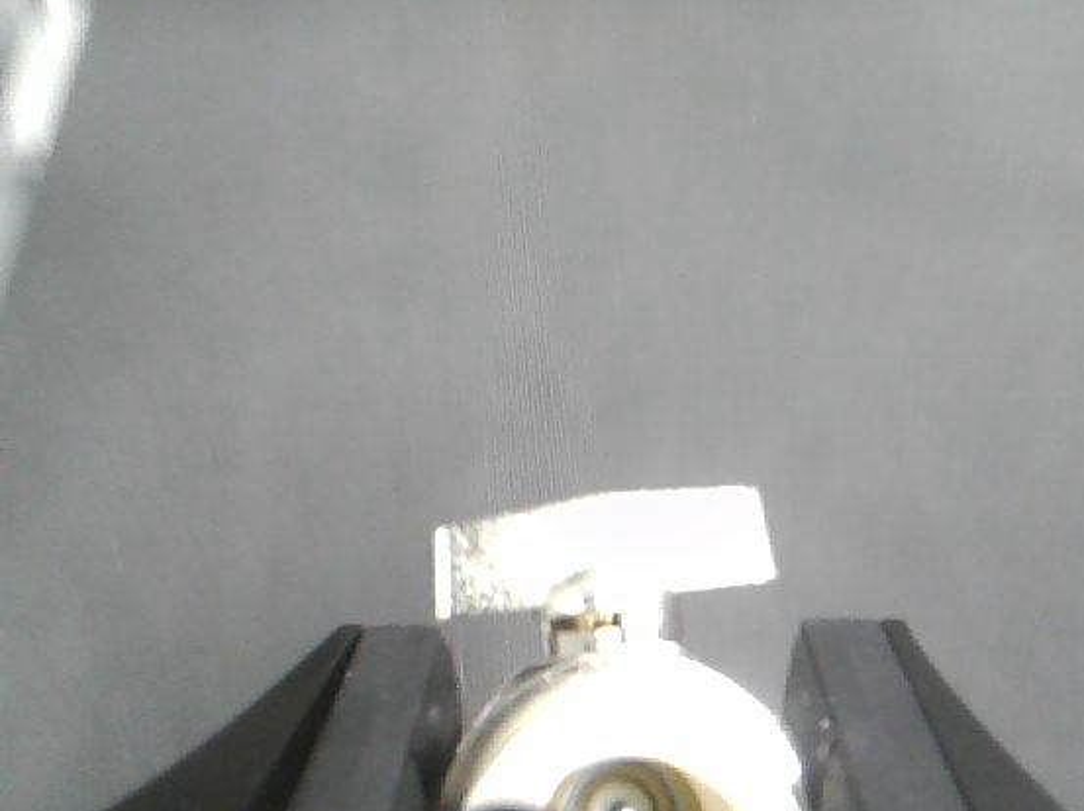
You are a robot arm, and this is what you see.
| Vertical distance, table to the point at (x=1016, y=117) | 0.0 centimetres |
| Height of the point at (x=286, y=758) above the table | 30.1 centimetres |
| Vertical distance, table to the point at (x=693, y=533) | 28.0 centimetres |
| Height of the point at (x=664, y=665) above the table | 29.4 centimetres |
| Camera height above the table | 39.4 centimetres |
